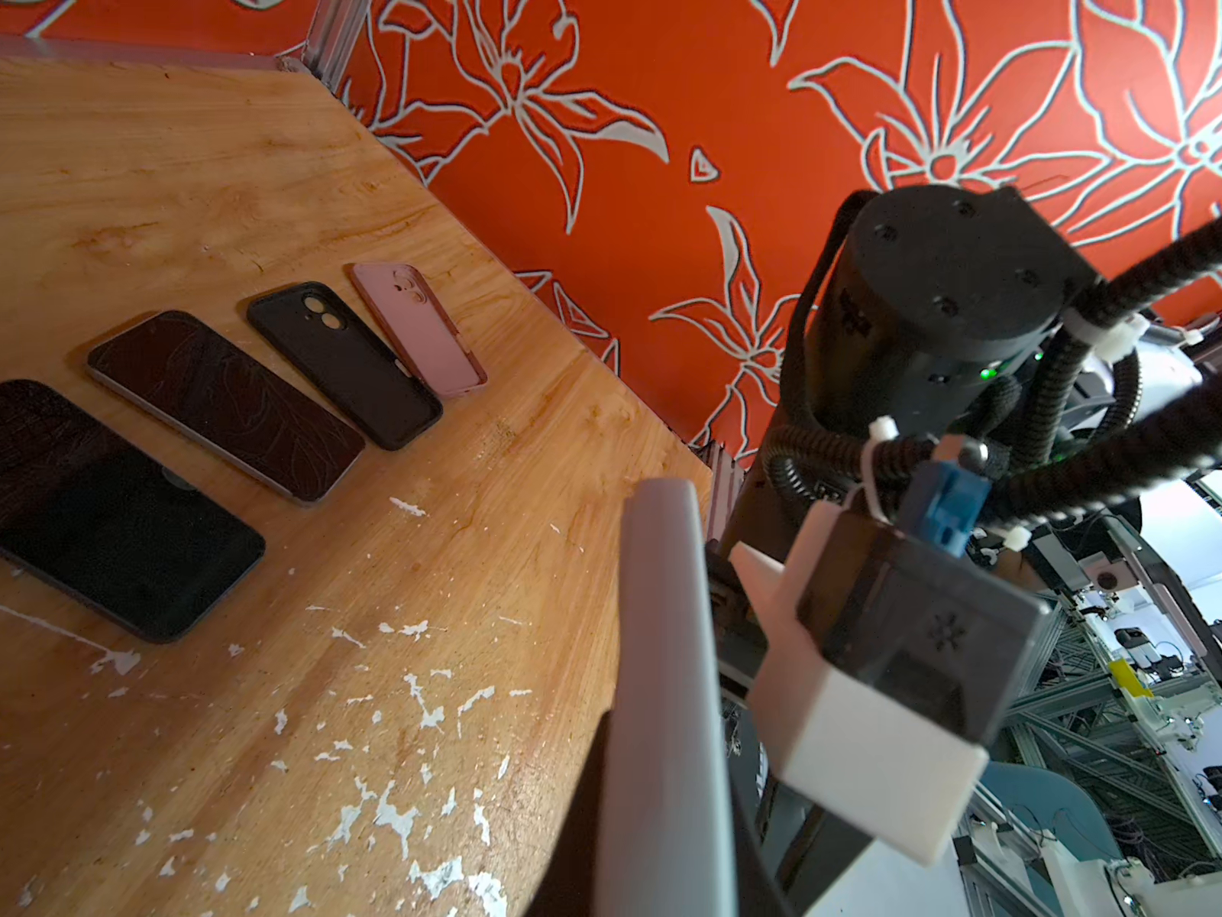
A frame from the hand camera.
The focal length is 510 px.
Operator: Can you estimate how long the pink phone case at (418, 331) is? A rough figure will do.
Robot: 16 cm
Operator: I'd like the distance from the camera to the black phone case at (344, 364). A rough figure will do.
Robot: 42 cm
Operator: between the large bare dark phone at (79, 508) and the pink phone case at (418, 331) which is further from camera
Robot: the pink phone case
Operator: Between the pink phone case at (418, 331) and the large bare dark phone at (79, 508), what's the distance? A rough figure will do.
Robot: 29 cm
